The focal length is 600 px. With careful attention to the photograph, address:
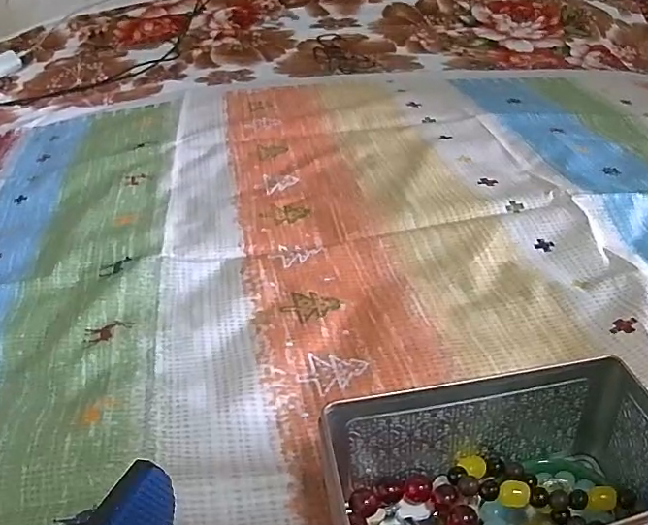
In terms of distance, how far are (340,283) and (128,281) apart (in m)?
0.16

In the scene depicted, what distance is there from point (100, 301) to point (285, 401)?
173 mm

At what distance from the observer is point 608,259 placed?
0.43 meters

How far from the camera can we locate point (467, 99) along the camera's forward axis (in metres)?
0.75

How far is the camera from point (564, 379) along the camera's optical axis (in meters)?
0.25

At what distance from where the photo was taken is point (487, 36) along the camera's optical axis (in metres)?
0.99

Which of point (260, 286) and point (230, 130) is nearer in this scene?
point (260, 286)

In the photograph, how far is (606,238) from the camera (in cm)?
45.8

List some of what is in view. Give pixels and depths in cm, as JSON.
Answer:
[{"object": "floral bedspread", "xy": [499, 21], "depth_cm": 101.0}, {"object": "striped cloth", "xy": [110, 284], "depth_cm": 43.1}]

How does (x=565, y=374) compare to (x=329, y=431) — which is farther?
(x=565, y=374)

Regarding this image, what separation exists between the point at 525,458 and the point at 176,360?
21.3cm

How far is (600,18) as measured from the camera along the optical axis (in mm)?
1018

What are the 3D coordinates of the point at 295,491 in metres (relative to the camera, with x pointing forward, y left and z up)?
(0.273, 0.016, -0.110)

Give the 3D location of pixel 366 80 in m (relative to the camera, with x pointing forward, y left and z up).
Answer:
(0.819, -0.055, 0.258)

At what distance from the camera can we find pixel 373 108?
0.72m

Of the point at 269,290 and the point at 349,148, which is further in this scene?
the point at 349,148

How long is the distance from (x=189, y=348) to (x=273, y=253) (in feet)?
0.40

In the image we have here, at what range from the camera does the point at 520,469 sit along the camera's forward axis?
0.857ft
